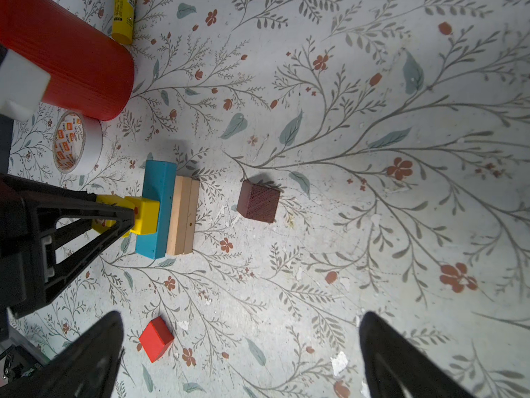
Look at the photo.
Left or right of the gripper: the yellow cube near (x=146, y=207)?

left

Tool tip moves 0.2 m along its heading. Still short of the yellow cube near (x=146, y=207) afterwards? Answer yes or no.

no

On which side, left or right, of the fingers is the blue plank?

left

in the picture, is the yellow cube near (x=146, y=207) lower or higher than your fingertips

higher

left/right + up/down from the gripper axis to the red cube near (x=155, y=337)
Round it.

left 0.09 m, down 0.17 m

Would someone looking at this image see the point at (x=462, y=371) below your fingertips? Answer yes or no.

yes

